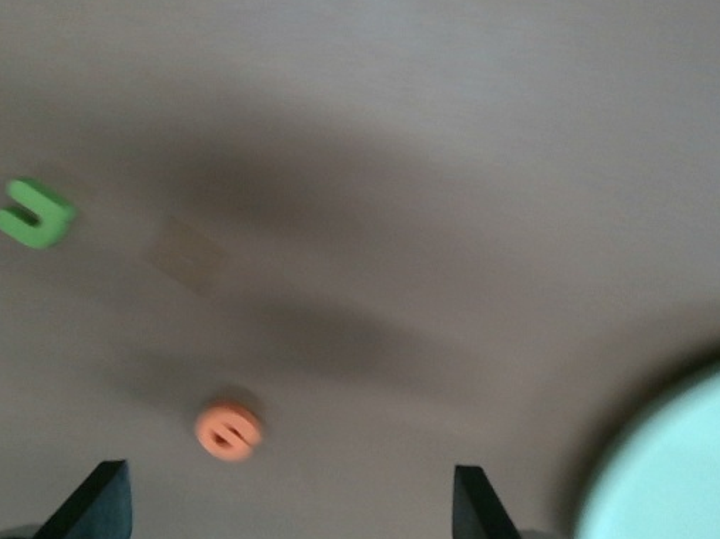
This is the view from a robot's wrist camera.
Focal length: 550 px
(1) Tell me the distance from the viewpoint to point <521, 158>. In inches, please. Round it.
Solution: 9
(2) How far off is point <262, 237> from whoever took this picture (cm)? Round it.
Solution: 23
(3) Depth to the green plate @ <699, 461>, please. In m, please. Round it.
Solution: 0.26
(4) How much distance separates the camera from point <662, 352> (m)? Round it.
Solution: 0.25
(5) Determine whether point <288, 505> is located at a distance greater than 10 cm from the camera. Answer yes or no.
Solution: Yes.
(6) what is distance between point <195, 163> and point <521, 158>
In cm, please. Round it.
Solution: 13
